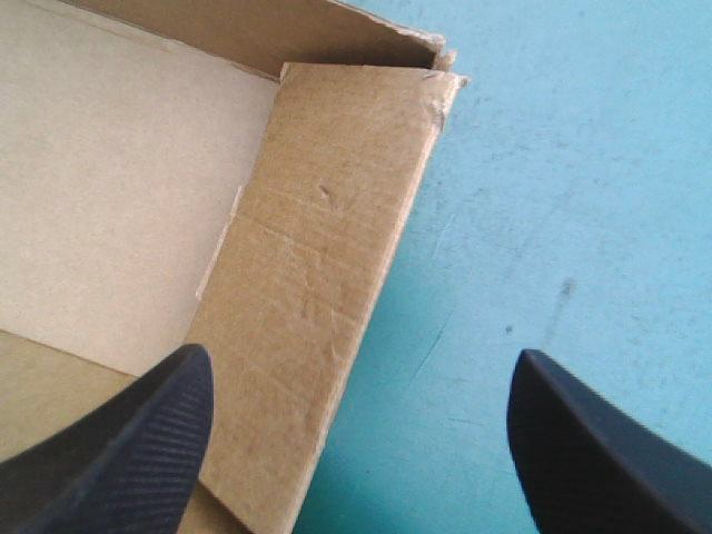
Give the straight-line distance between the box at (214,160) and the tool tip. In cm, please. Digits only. 20
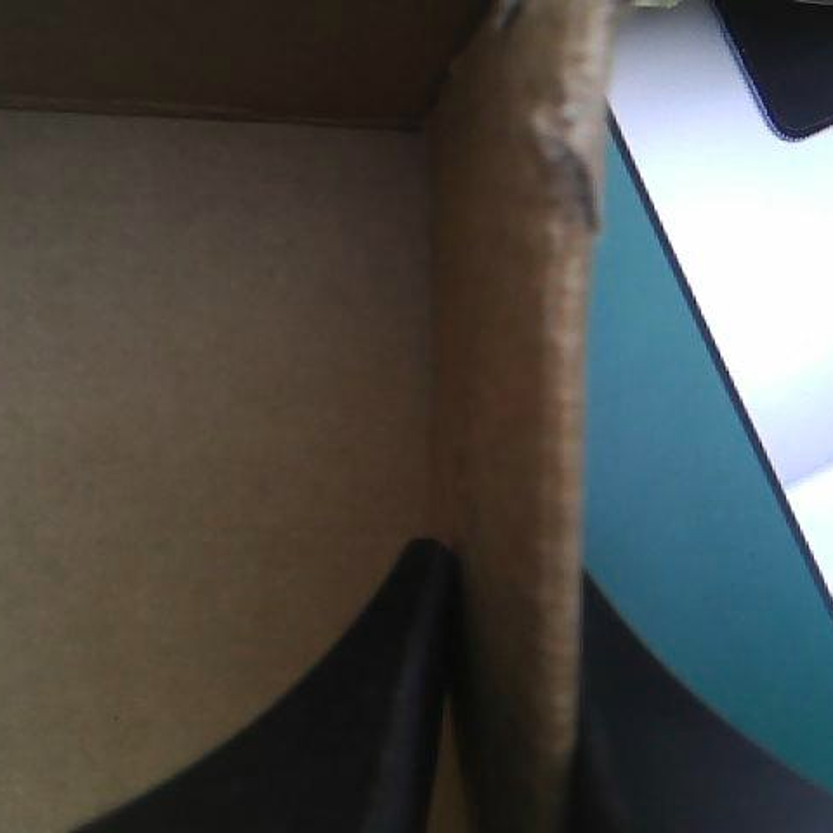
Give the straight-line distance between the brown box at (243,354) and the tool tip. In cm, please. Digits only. 6
